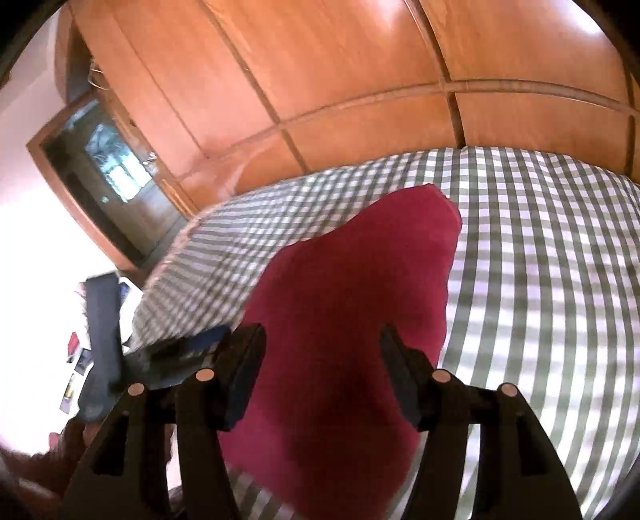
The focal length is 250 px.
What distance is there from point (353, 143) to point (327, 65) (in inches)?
7.82

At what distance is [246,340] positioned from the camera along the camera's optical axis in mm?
103

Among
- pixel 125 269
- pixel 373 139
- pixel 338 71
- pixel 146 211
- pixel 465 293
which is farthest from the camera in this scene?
pixel 146 211

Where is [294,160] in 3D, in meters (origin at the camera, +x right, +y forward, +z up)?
(-0.065, 0.647, 0.296)

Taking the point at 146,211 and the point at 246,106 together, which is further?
the point at 146,211

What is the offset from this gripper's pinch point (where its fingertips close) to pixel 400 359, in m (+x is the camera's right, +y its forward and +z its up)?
(0.033, -0.037, -0.001)

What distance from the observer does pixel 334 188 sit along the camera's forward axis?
48.6 centimetres

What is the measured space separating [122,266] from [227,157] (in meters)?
2.069

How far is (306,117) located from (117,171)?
12.707ft

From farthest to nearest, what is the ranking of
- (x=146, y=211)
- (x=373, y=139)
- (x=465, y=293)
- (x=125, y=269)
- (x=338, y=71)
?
(x=146, y=211) > (x=125, y=269) > (x=373, y=139) > (x=338, y=71) > (x=465, y=293)

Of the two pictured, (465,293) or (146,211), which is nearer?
(465,293)

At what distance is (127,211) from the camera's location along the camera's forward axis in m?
2.832

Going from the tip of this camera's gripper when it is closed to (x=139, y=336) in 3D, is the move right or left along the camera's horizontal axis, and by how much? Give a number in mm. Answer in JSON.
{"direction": "left", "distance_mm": 432}

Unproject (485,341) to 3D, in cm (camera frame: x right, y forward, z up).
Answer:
(16.3, 19.5, -7.3)

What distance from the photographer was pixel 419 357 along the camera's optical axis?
0.291 feet

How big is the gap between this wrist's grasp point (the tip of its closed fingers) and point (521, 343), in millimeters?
204

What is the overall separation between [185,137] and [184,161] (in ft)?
0.484

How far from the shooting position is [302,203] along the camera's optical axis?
1.668 feet

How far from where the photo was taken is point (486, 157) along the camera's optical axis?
1.120ft

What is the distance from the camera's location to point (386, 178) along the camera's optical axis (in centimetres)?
42.6

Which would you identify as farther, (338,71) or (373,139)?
(373,139)

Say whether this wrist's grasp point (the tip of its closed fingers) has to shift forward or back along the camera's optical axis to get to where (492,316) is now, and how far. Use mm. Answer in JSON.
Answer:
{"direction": "forward", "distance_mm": 76}

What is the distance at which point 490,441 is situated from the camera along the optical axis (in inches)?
1.93

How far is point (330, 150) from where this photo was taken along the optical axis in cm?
57.0

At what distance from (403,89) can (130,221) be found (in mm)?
3901

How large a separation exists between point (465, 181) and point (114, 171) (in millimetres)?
4268

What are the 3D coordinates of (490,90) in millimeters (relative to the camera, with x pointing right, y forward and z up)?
(307, 272, 313)
